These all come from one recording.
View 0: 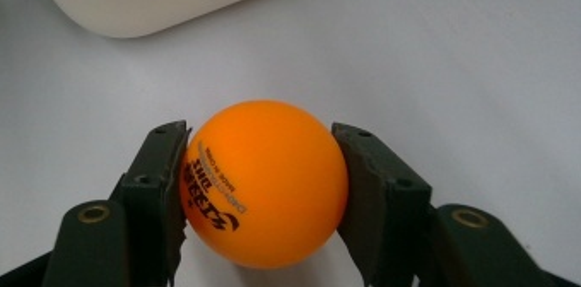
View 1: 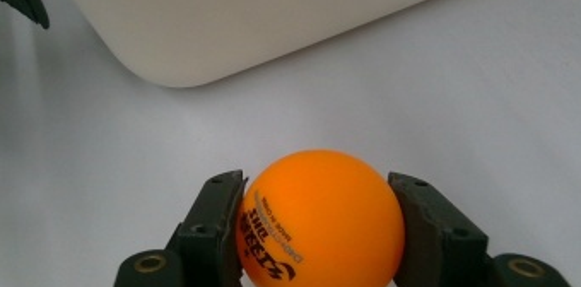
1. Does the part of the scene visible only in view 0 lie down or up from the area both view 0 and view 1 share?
down
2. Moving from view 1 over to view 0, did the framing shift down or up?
down
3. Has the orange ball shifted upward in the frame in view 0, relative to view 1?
yes
